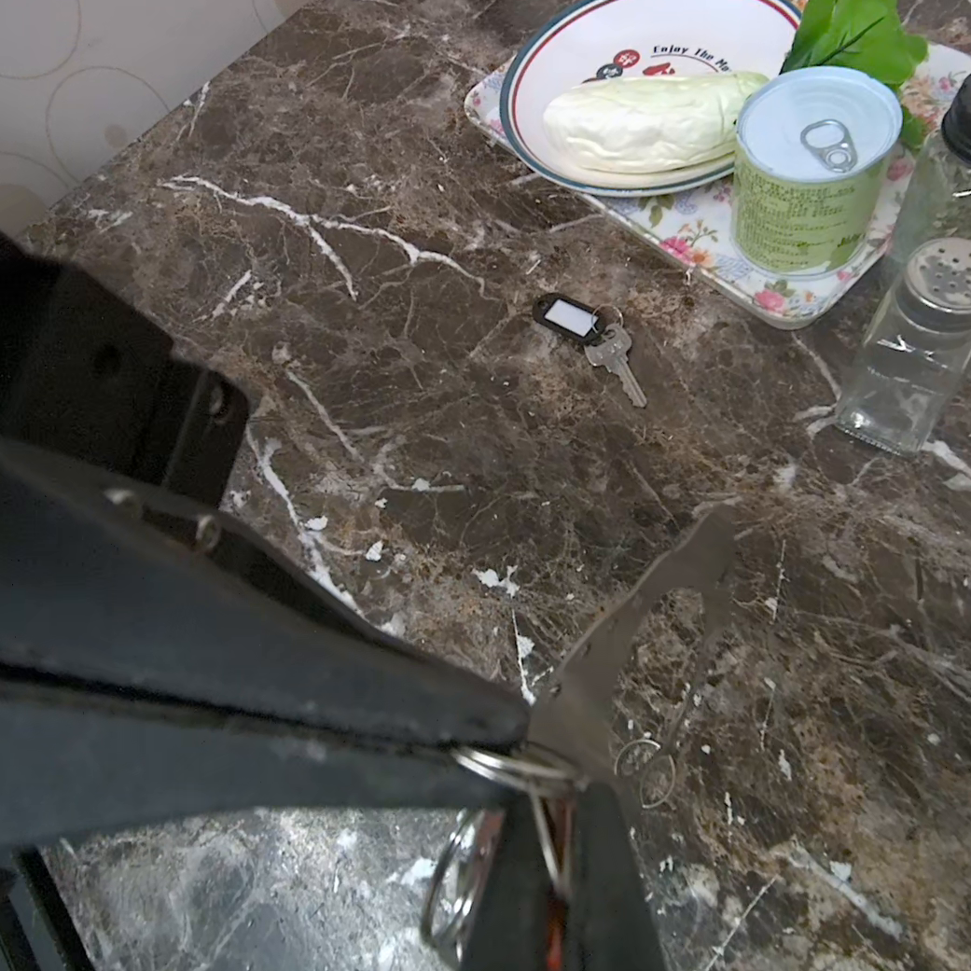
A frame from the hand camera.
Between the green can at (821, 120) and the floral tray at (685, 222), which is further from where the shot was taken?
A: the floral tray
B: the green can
A: the floral tray
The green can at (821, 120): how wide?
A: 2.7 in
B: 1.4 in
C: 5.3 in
A: 2.7 in
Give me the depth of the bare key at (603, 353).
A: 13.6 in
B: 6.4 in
A: 13.6 in
